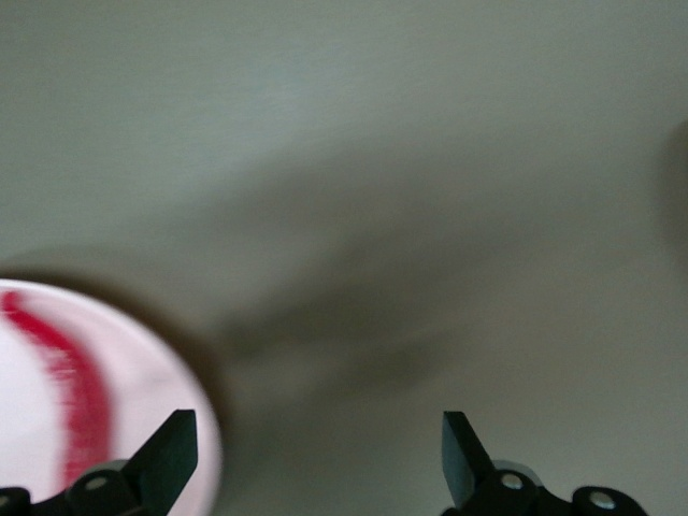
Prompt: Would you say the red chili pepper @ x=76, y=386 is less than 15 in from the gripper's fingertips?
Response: yes

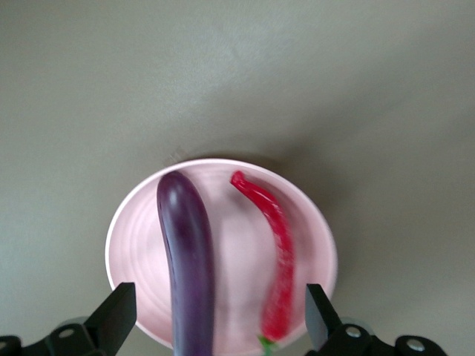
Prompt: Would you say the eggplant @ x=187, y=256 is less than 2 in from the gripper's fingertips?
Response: no

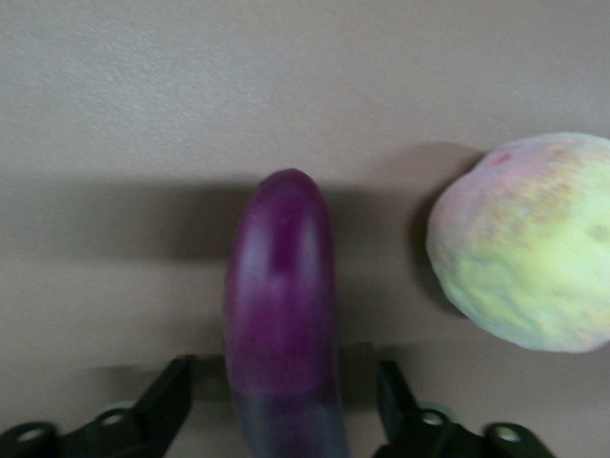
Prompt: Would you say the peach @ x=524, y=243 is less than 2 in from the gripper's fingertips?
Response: no

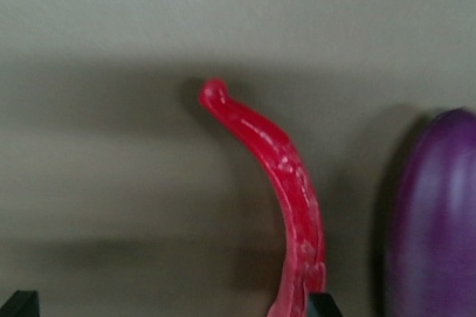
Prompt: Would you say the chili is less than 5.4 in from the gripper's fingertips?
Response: yes

